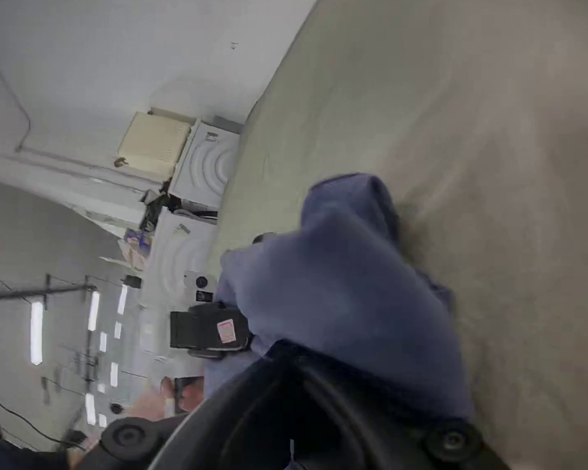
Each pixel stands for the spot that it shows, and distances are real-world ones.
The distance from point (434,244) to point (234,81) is 1.45m.
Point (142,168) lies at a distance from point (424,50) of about 1.85m.
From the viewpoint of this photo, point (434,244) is 0.09m away.
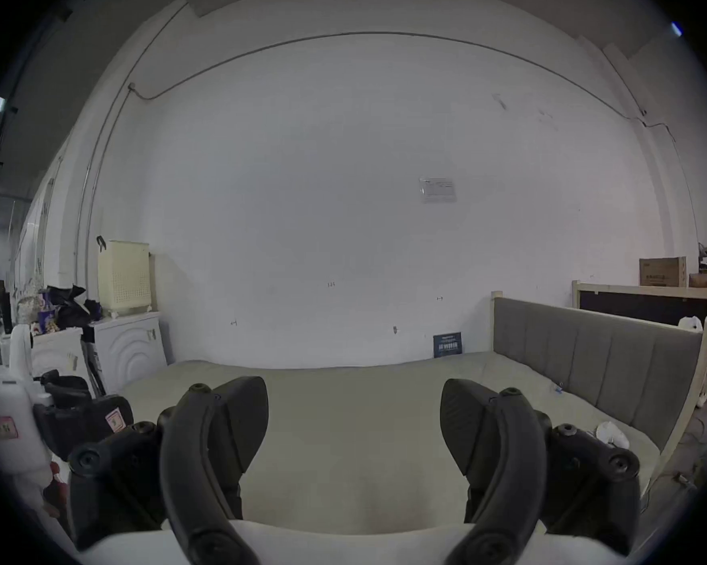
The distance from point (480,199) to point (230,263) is 1.59m.
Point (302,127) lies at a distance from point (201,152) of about 0.80m.
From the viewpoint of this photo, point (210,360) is 1.29m away.
